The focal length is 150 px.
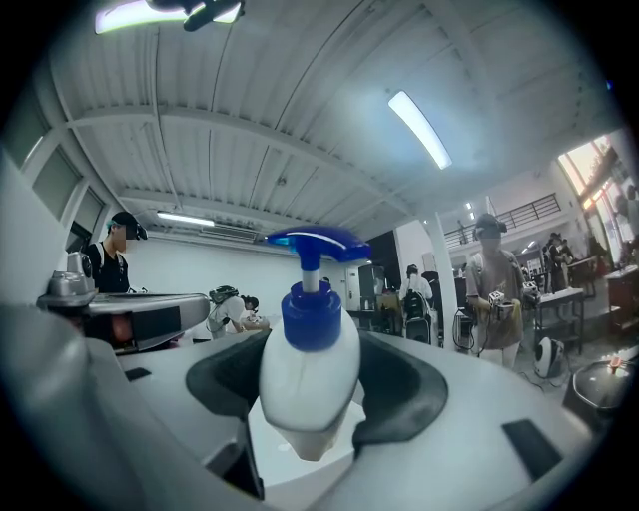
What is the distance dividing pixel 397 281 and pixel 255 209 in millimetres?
4182

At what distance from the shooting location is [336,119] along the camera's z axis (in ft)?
3.851

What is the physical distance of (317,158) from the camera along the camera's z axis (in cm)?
147.2

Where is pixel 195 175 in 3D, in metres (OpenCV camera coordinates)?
(-1.770, -1.209, 1.644)

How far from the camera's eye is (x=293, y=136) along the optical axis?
1.354 m

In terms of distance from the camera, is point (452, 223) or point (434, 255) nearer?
point (434, 255)

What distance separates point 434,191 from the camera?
6.989 ft

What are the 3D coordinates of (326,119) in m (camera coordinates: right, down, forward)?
(0.095, -1.391, 1.175)

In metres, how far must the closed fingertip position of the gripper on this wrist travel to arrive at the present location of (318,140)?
1.902

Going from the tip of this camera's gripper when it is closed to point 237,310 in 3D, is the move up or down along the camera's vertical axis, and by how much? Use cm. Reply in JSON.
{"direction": "down", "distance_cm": 67.0}

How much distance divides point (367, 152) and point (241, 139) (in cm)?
149.5

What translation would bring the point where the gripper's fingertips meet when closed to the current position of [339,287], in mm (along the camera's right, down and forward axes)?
(790, 978, 5019)

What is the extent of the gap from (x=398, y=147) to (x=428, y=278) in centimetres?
246.4

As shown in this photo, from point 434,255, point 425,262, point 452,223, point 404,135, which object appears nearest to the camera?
point 404,135

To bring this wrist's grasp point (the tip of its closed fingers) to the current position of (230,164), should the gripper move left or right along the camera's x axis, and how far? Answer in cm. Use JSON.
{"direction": "left", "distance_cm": 113.8}

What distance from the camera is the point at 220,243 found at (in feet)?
10.131

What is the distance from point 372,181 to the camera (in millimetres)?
2003

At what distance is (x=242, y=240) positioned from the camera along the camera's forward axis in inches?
131.72

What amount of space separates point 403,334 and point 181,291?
4791mm

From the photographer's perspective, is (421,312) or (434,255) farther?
(434,255)

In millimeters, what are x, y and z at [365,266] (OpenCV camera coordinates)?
(1266, 224, 3802)

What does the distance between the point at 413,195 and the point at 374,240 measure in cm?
173.3

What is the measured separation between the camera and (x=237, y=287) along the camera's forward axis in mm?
3424

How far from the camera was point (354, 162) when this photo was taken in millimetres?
1726

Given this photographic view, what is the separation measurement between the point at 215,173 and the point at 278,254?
277.2 centimetres

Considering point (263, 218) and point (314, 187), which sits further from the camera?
point (263, 218)

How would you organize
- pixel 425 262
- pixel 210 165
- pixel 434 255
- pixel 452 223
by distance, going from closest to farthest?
pixel 210 165 → pixel 434 255 → pixel 425 262 → pixel 452 223
